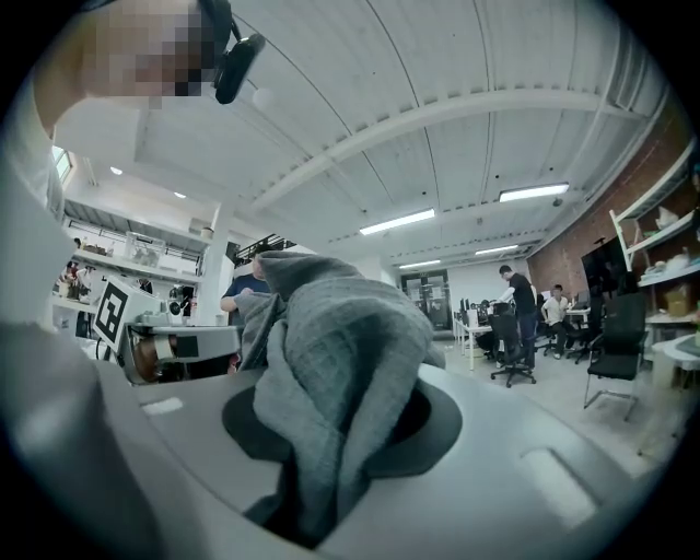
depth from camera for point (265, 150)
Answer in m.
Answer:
Maybe 1.53m.
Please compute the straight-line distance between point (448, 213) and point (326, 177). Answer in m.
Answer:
Somewhere around 2.33m.
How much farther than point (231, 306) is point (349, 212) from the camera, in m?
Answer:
About 1.76m further away.
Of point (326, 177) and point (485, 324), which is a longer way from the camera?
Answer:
Looks like point (485, 324).
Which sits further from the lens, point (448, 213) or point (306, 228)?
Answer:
Point (306, 228) is further.
